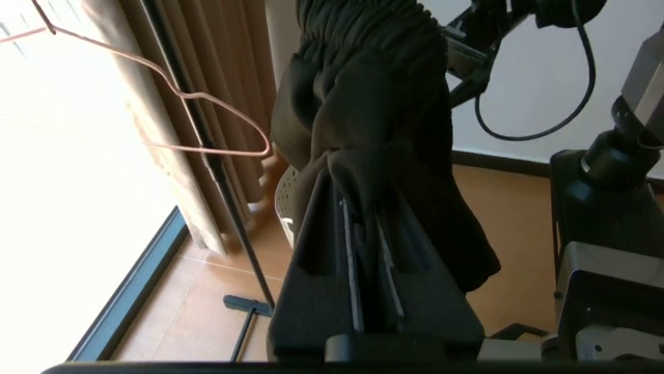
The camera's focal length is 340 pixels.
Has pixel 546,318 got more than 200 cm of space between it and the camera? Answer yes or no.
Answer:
No.
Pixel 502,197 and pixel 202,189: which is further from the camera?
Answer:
Pixel 502,197.
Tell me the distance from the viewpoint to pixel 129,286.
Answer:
127.6 cm.
